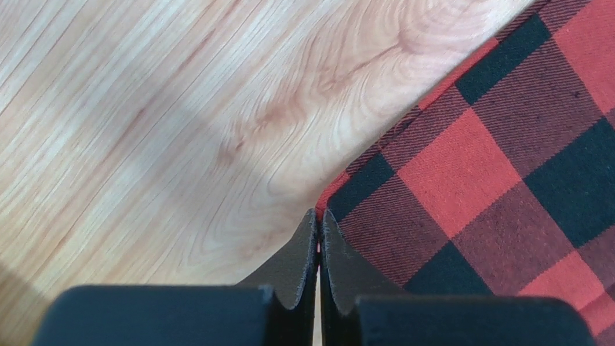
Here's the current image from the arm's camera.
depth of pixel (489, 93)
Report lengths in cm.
14.8
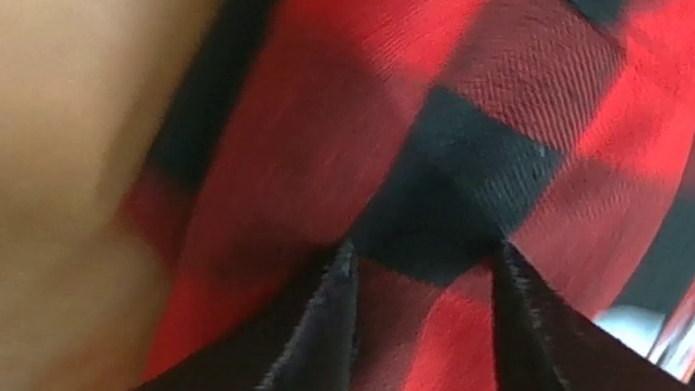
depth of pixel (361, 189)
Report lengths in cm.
12.8
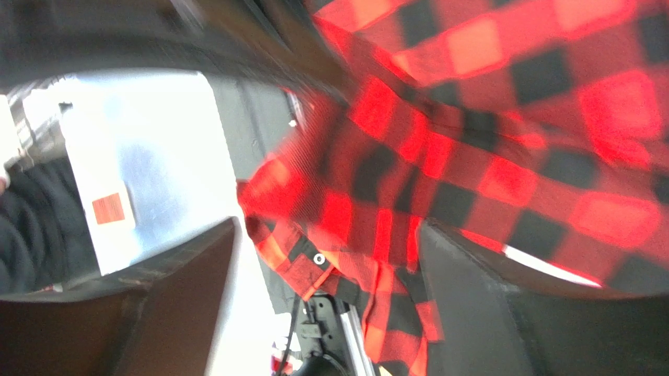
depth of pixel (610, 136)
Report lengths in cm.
24.4
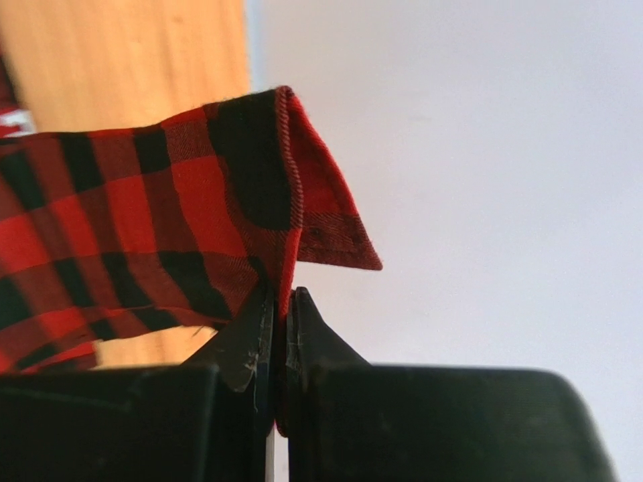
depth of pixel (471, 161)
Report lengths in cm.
44.4
